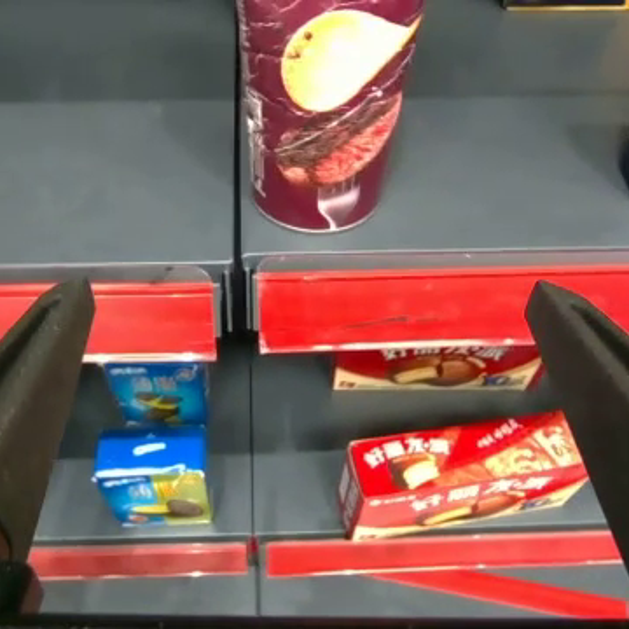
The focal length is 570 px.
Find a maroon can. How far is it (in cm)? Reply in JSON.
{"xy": [329, 53], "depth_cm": 21.1}
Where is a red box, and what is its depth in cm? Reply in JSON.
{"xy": [428, 479], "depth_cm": 49.6}
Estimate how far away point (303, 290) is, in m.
0.263
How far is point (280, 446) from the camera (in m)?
0.622
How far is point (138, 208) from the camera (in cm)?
29.2
